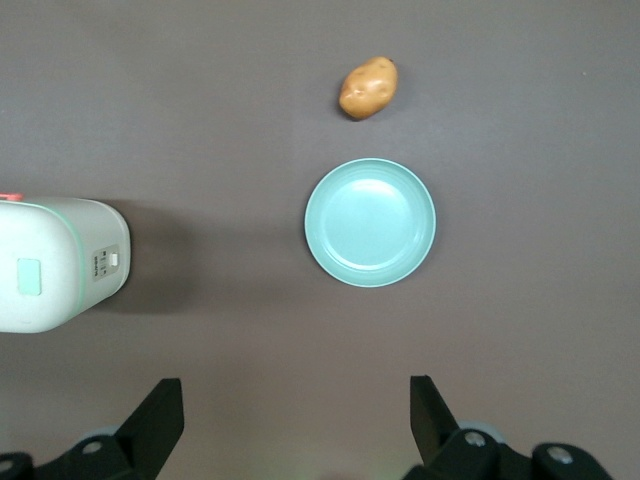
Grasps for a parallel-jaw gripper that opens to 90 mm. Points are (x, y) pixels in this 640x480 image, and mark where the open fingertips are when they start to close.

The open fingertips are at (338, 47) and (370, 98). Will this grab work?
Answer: No

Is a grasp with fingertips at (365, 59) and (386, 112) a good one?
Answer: Yes

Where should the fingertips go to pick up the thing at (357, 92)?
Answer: [[353, 65], [384, 116]]

